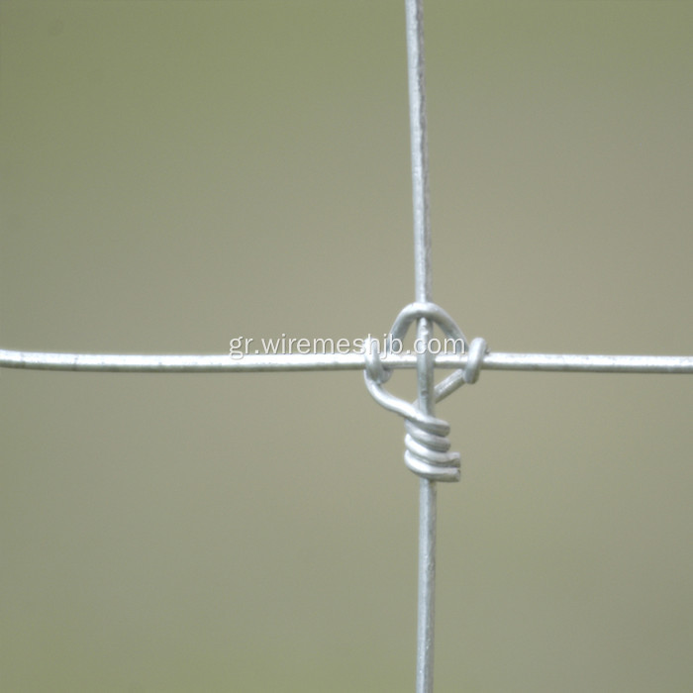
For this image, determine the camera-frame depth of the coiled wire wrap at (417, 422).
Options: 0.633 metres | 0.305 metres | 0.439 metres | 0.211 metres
0.211 metres
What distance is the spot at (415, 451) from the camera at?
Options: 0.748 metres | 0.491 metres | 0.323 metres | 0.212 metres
0.212 metres
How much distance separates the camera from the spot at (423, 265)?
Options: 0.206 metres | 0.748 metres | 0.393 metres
0.206 metres
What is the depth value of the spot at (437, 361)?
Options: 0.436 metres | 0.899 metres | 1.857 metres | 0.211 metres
0.211 metres
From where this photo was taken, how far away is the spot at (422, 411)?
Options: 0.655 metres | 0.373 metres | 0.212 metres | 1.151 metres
0.212 metres
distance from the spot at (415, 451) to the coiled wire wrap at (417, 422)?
0.005 metres
